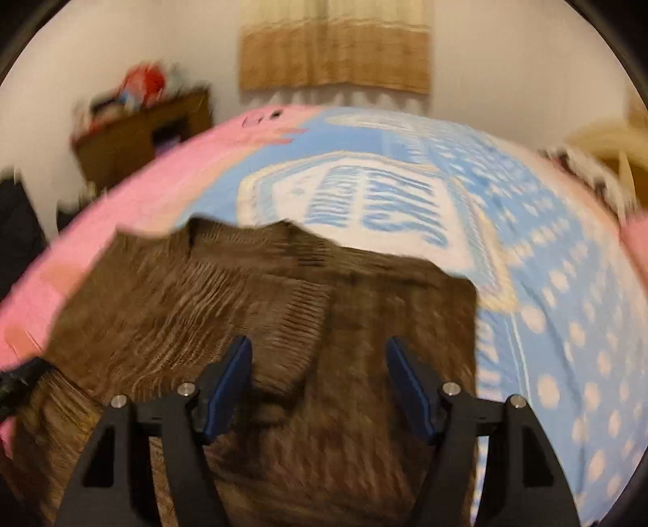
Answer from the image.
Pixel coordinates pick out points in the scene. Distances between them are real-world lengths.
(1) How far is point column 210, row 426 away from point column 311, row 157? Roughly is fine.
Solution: 41 centimeters or so.
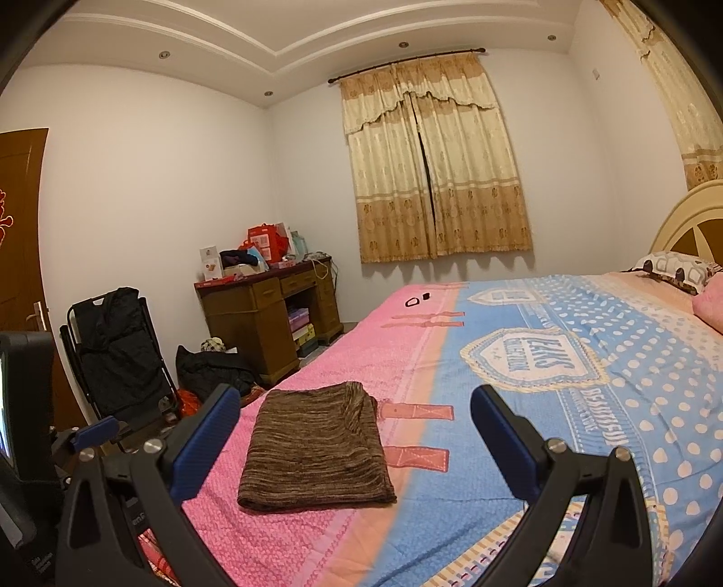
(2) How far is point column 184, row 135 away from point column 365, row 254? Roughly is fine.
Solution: 180 centimeters or so.
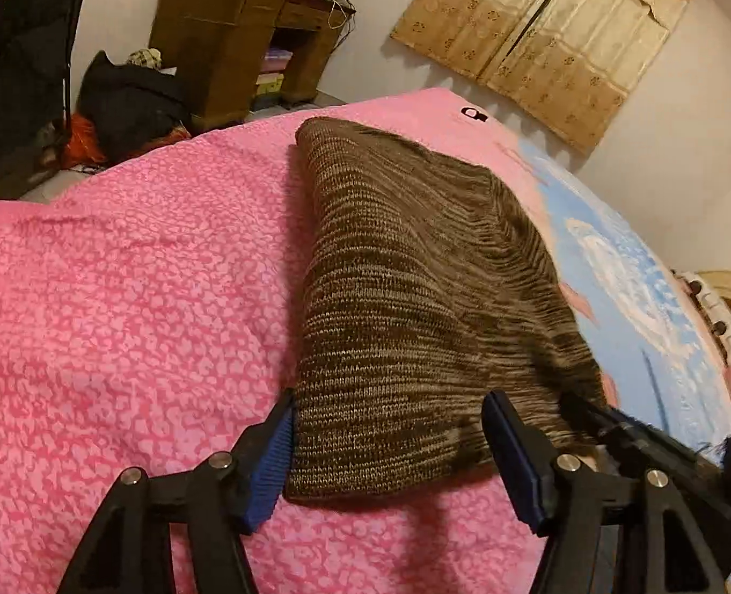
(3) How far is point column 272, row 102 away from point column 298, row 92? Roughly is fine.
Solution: 17 centimeters or so.
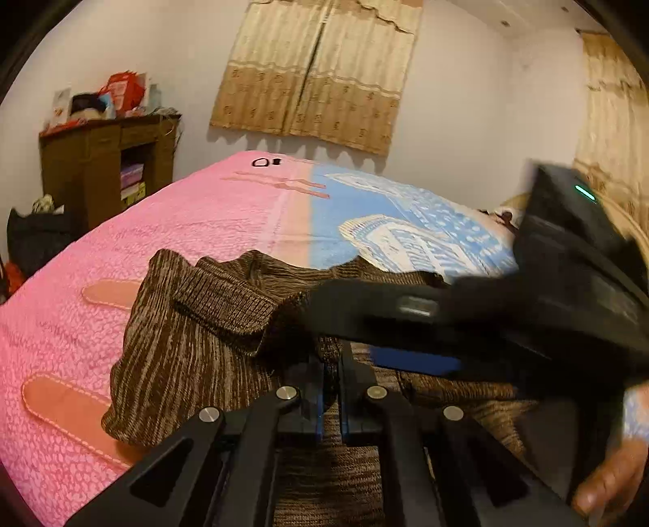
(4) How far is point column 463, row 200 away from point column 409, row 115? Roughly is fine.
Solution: 93 centimeters or so.
